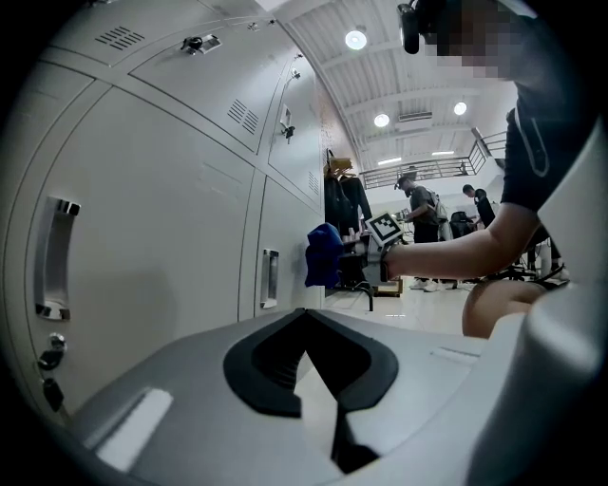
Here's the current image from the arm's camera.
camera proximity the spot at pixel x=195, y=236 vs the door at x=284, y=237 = spot at pixel x=195, y=236
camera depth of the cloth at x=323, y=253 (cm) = 31
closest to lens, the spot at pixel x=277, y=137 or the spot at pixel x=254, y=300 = spot at pixel x=254, y=300
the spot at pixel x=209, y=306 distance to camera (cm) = 16
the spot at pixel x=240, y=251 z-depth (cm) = 21
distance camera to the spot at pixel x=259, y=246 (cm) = 24
